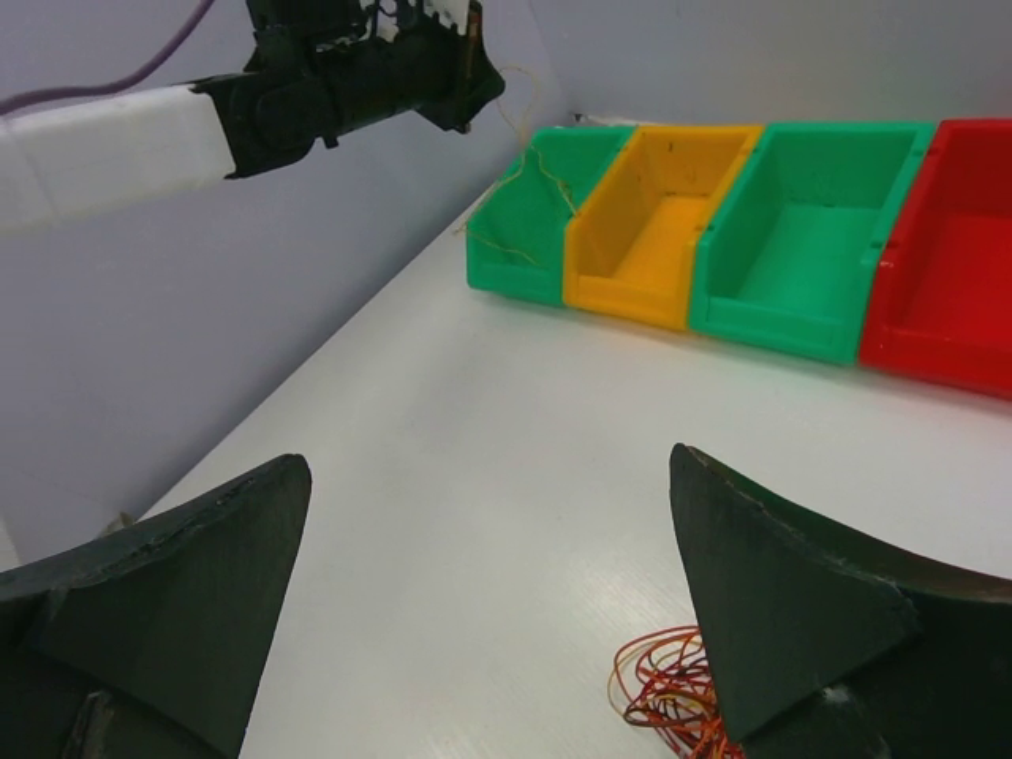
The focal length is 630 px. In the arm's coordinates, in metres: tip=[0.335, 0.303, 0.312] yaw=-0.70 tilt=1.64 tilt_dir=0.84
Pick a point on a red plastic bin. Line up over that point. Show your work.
Red plastic bin: at (940, 309)
Spot straight below the gripper: (703, 740)
Gap right in the image ≈ 0.220 m
Gap up in the image ≈ 0.244 m
Image right, in the arm's axes = (cos(yaw), sin(yaw)) = (cos(-0.70), sin(-0.70)) = (0.765, -0.644)
Image up, in the arm's axes = (-sin(yaw), cos(yaw)) = (0.644, 0.765)
Move = gap right × image right + gap up × image up = 0.220 × (0.765, -0.644) + 0.244 × (0.644, 0.765) = (0.325, 0.045) m
Target = tip + move = (0.335, 0.303) + (0.325, 0.045) = (0.660, 0.348) m
Length of the move = √(0.325² + 0.045²) = 0.328 m
Lined up already (within 0.02 m)? 0.328 ≥ 0.02, so no
